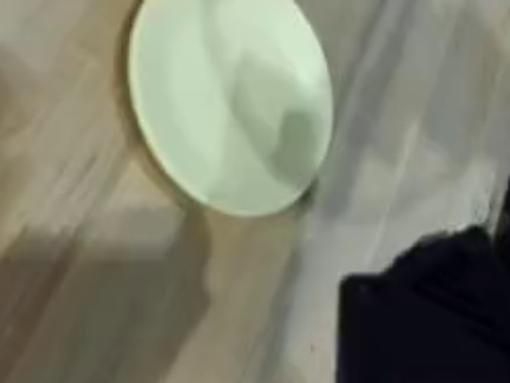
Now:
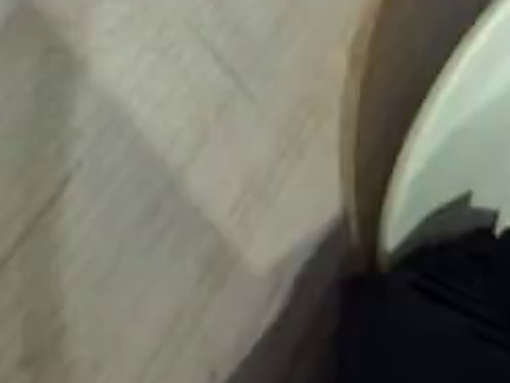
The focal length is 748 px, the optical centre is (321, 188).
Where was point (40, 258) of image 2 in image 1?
out of view
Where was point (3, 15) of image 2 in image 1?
out of view
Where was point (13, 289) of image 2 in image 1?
out of view
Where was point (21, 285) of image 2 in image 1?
out of view
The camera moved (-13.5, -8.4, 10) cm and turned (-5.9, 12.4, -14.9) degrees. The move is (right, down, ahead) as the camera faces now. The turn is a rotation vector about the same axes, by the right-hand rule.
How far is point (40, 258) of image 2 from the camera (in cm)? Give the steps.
Same point in image 1: out of view, so can't triangulate
Estimated depth ≈ 9.7 cm
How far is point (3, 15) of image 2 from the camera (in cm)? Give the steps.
Same point in image 1: out of view, so can't triangulate
Estimated depth ≈ 8.7 cm
